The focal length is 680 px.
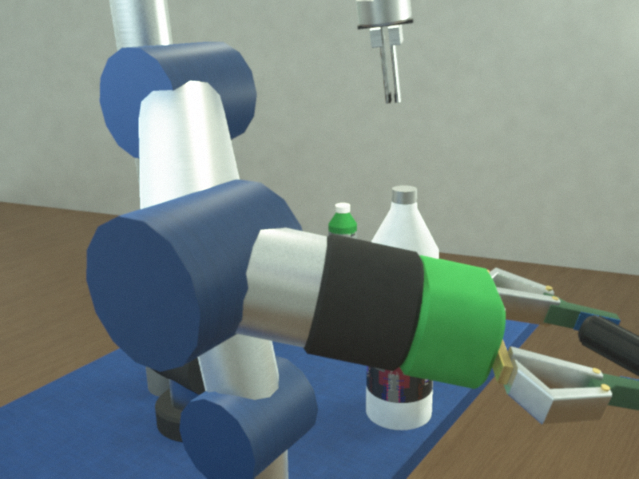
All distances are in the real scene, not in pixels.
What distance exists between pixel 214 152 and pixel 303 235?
10.0 centimetres

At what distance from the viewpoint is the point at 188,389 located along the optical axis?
0.859m

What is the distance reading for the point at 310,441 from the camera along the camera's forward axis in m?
0.864

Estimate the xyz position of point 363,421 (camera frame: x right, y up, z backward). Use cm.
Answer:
(5.9, -24.1, -90.4)

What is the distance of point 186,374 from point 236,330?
455mm

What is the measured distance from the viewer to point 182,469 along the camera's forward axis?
2.668 ft

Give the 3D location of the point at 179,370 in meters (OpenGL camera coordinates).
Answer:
(-0.171, -0.159, -0.832)

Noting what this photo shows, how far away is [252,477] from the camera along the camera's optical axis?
0.593m

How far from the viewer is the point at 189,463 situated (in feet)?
2.705

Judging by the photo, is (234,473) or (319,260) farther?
(234,473)

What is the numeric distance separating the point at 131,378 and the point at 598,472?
172.4 centimetres

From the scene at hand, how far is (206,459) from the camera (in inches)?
24.49

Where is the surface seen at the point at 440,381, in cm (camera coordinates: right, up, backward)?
(7.1, -8.3, -40.0)

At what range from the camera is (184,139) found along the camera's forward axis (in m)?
0.463

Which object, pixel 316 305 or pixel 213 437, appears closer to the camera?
pixel 316 305

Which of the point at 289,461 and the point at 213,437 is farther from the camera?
the point at 289,461

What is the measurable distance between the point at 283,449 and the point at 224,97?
1.052 ft

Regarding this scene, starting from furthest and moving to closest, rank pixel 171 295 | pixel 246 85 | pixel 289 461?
pixel 289 461, pixel 246 85, pixel 171 295

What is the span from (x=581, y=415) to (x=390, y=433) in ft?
1.765

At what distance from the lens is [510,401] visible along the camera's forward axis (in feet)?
8.393

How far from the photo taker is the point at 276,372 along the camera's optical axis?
2.084ft

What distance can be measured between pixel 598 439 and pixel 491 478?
0.457m

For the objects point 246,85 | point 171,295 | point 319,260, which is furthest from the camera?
point 246,85
